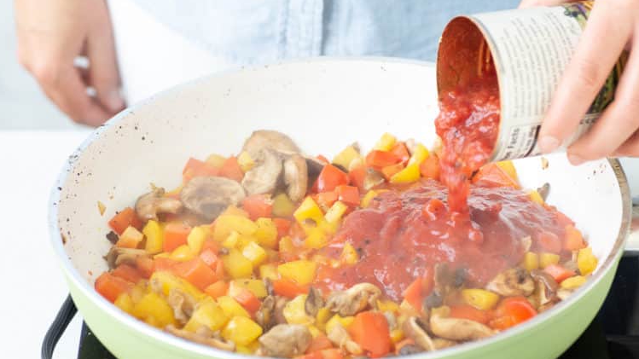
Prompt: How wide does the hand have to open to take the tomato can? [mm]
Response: Around 80mm.

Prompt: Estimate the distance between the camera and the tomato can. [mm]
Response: Around 681mm.

